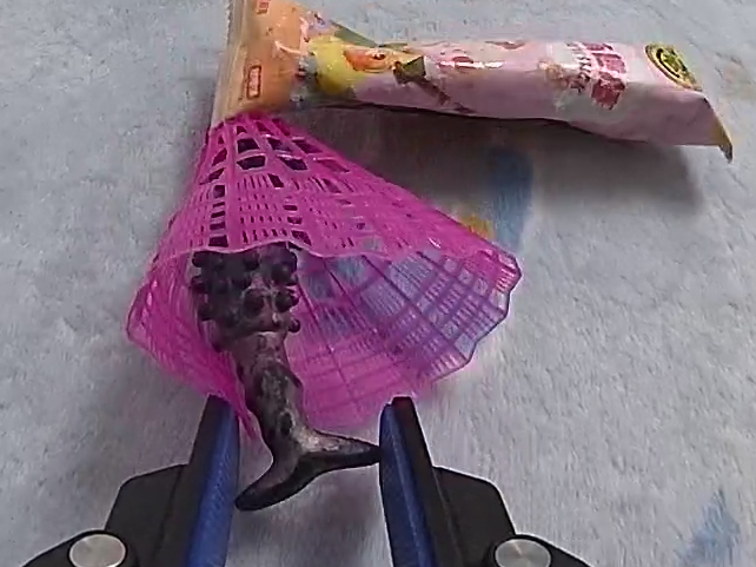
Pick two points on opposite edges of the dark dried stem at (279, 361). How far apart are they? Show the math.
True span ≈ 4.2 cm
Edge pixels: (253, 248), (309, 484)
Apparent span = √((309 - 253)² + (484 - 248)²) = 243 px
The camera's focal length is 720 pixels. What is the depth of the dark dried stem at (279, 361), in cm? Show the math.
Distance = focal length × true span / apparent span = 720 × 4.2 / 243 = 12.4 cm
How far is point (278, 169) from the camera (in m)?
0.135
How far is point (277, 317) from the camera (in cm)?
12.5
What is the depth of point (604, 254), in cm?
16.3
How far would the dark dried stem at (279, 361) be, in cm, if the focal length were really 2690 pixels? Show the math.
Distance = focal length × true span / apparent span = 2690 × 4.2 / 243 = 46.5 cm
